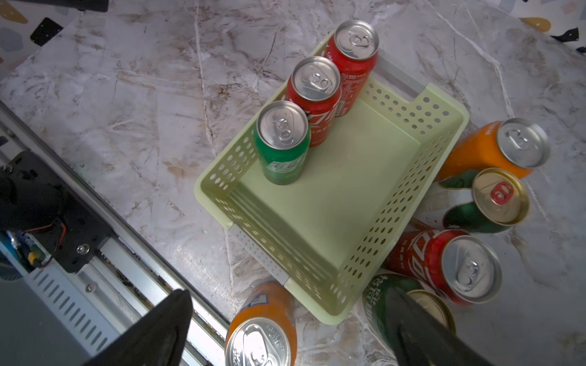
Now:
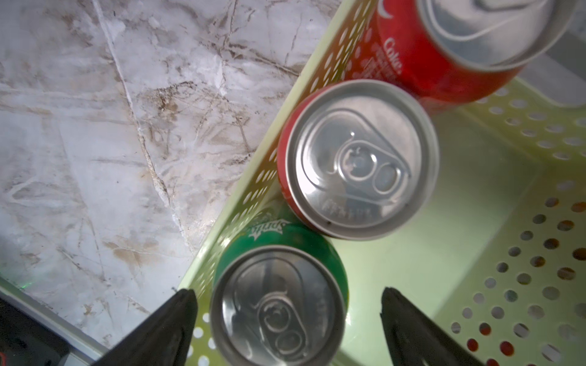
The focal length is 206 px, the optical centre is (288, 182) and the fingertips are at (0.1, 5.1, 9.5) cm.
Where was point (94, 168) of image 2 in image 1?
[171, 118]
